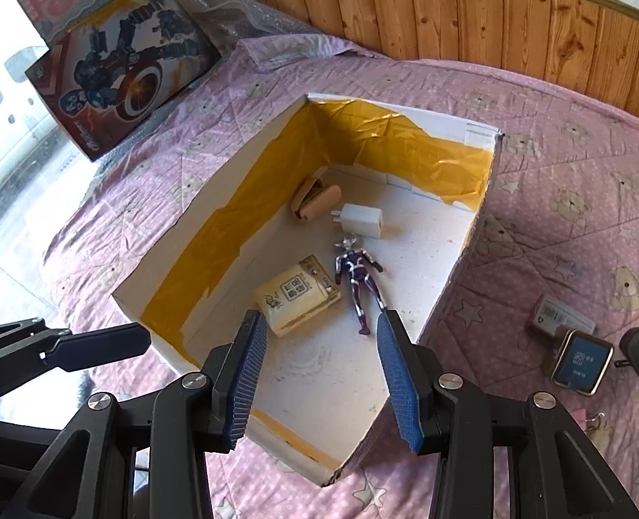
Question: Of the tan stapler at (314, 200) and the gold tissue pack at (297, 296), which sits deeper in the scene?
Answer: tan stapler

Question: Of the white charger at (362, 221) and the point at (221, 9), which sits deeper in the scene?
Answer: point at (221, 9)

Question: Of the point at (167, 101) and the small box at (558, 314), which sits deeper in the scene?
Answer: point at (167, 101)

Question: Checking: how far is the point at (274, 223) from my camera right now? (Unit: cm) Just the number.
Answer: 39.1

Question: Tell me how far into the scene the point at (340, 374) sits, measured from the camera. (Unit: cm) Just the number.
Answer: 28.5

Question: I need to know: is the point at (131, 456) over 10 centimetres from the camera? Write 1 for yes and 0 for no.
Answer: 0

